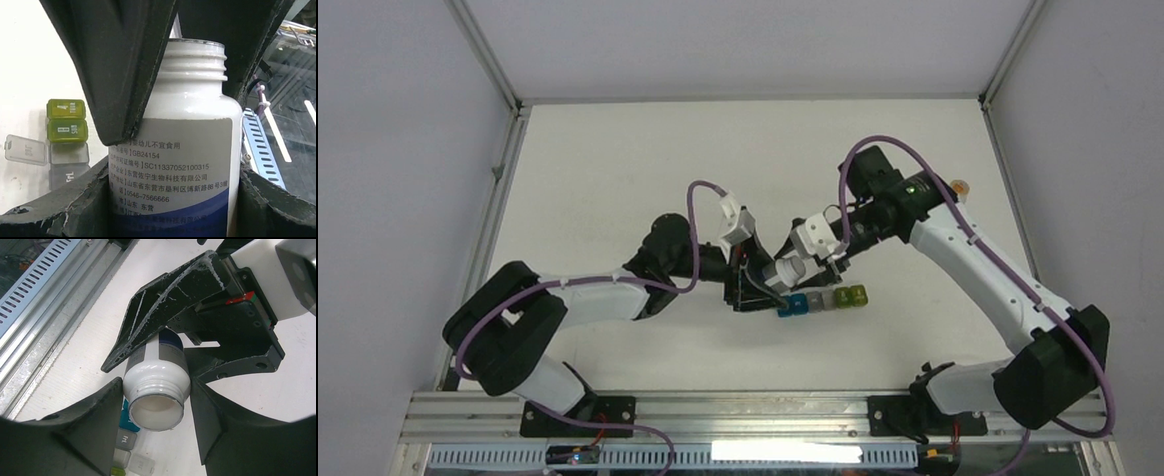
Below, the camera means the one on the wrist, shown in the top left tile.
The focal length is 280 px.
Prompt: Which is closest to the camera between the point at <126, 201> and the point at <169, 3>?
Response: The point at <169, 3>.

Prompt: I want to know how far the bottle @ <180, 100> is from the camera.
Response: 86 mm.

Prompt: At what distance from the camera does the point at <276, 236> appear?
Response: 63 mm.

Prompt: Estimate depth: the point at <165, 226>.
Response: 87 mm.

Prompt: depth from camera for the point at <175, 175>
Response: 85 mm.

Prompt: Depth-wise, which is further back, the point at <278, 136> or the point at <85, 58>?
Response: The point at <278, 136>.

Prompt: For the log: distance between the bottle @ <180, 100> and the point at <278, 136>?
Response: 416 mm.

